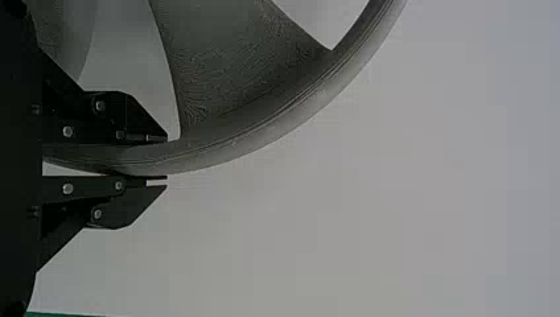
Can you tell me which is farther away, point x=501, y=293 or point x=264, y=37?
Farther: point x=501, y=293
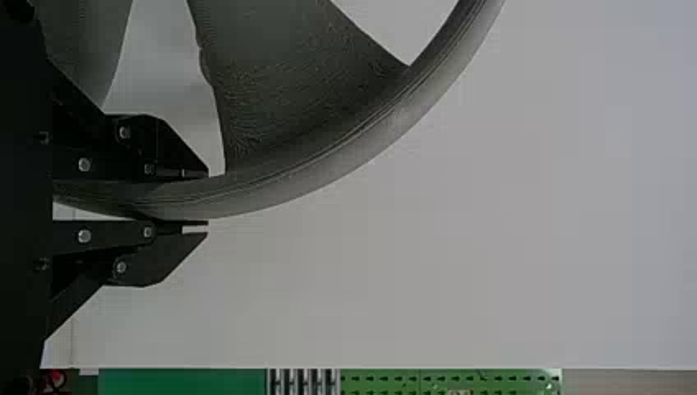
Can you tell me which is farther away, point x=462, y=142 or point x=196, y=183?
Farther: point x=462, y=142
